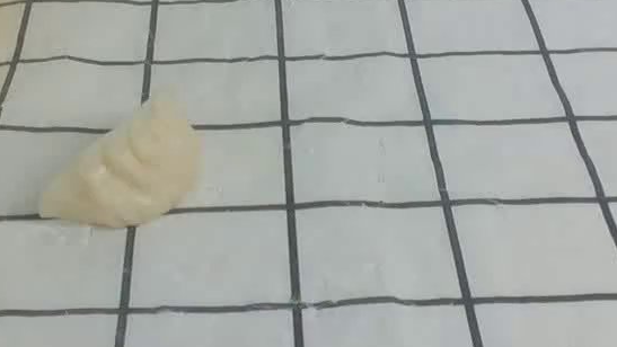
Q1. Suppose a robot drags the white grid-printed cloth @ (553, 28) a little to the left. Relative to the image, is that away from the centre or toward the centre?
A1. toward the centre

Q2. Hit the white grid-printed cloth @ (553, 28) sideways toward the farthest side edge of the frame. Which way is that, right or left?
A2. left

